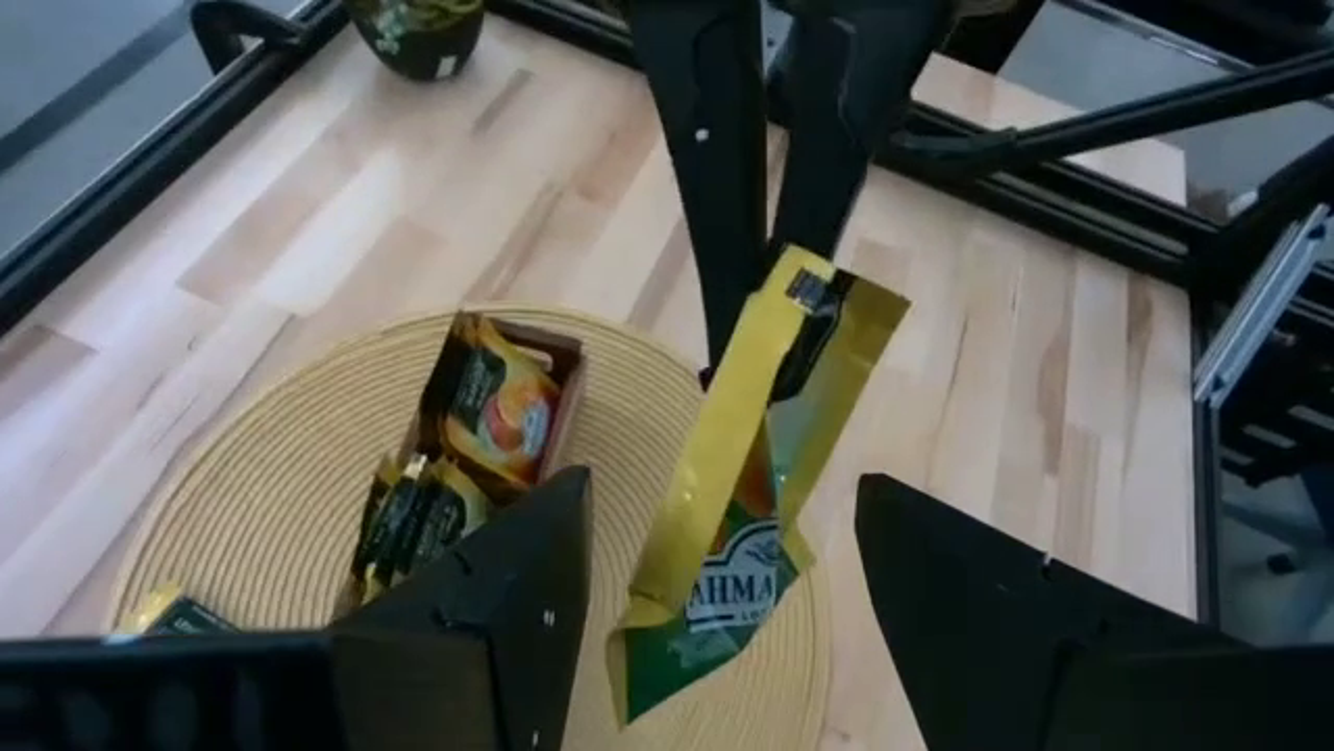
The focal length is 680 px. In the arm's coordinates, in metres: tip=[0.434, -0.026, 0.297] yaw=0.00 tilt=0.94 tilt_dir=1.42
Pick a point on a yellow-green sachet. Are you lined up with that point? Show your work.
Yellow-green sachet: at (724, 555)
Spot straight below the gripper: (735, 499)
Gap right in the picture ~ -0.002 m
Gap up in the picture ~ -0.009 m
Picture right, in the arm's axes = (cos(yaw), sin(yaw)) = (cos(0.00), sin(0.00)) = (1.000, 0.000)
Picture up, in the arm's axes = (-sin(yaw), cos(yaw)) = (0.000, 1.000)
Move = gap right * picture right + gap up * picture up = -0.002 * (1.000, 0.000) + (-0.009) * (0.000, 1.000) = (-0.002, -0.009) m
Target = tip + move = (0.434, -0.026) + (-0.002, -0.009) = (0.432, -0.035) m
Length of the move = sqrt((-0.002)**2 + (-0.009)**2) = 0.009 m
Lined up (within 0.02 m)? 0.009 < 0.02, so yes
